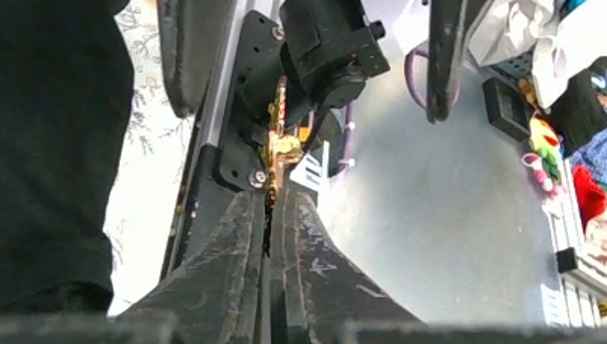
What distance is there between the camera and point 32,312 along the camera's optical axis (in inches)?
14.85

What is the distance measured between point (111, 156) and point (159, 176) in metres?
0.048

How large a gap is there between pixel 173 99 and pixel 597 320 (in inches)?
32.70

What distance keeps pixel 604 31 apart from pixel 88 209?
76.8 cm

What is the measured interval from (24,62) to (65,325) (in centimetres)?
46.2

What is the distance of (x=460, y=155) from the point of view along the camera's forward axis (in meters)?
0.794

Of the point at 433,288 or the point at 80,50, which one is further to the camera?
the point at 433,288

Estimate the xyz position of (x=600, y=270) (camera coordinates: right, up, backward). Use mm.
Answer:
(387, -127, -869)

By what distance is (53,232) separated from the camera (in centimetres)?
41.0

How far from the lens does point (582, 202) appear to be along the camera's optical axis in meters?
1.307

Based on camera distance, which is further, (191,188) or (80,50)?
(191,188)

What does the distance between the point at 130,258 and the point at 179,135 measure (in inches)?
4.53

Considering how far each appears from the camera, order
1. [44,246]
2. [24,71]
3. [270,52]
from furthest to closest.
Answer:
1. [270,52]
2. [24,71]
3. [44,246]

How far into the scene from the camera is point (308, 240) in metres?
0.108

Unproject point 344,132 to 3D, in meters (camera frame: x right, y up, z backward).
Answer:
(0.040, 0.040, -0.654)

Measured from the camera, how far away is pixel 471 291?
695 mm

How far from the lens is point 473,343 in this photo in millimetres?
34

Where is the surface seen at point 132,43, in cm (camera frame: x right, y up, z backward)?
(-14.1, 10.6, -52.6)

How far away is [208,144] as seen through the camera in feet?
1.755

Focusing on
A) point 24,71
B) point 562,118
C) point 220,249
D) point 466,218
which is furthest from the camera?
point 562,118

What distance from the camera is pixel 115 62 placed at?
471 millimetres

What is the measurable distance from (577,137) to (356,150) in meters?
0.443

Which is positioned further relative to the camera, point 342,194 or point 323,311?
point 342,194
